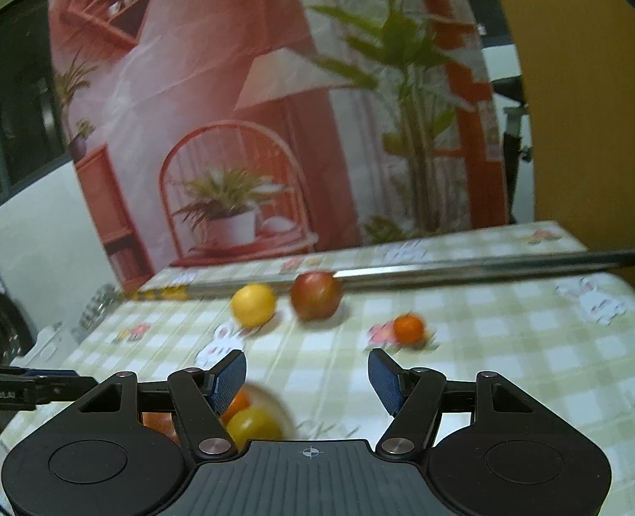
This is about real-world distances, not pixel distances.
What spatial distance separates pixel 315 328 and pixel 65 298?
1438mm

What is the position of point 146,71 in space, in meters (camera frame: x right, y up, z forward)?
(-0.458, 0.524, 0.642)

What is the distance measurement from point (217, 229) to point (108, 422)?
81.4 centimetres

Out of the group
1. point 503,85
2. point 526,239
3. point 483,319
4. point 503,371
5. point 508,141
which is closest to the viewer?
point 503,371

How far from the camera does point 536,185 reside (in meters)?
0.504

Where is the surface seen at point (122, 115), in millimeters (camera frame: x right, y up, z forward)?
(-554, 424, 699)

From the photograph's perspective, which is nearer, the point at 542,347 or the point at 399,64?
the point at 542,347

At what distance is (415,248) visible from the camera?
51.5cm

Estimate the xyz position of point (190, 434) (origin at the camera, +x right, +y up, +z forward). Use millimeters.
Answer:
(-28, -38, 55)

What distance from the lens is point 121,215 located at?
833 mm

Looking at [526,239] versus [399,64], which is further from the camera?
[399,64]

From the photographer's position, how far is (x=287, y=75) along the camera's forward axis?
63.1cm

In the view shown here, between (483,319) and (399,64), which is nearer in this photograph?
(483,319)

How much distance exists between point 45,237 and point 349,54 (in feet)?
4.812

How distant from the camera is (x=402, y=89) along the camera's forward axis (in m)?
0.613

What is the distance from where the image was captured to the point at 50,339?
0.898 m

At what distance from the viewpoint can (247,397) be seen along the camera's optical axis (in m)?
0.252

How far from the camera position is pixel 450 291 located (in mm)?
371

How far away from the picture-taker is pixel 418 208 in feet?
2.380

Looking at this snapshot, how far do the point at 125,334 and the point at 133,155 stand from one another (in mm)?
548

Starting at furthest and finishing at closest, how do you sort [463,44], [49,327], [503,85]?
[49,327], [503,85], [463,44]

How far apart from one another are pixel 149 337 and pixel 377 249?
0.423 meters

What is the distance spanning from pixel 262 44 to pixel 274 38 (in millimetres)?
30
